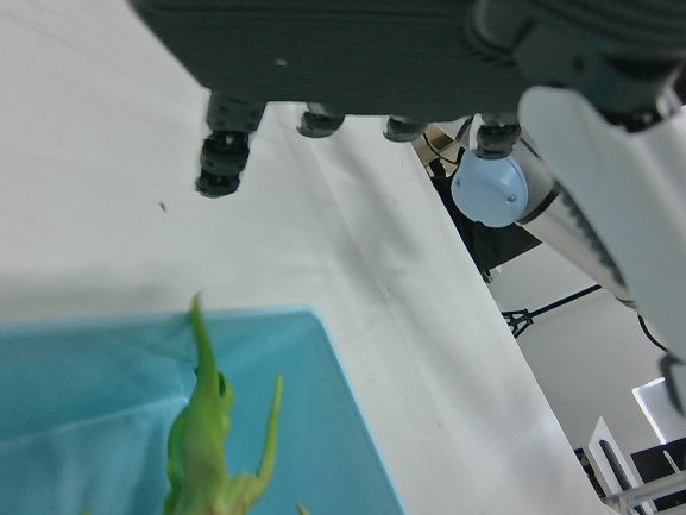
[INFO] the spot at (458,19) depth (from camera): 8 cm
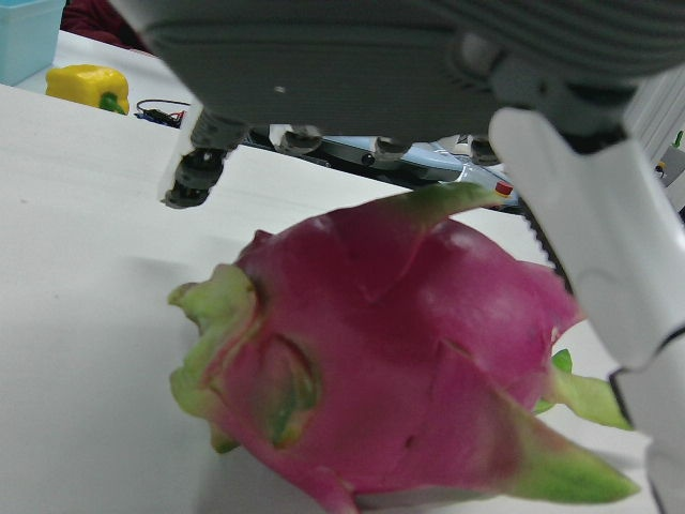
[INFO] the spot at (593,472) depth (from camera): 13 cm
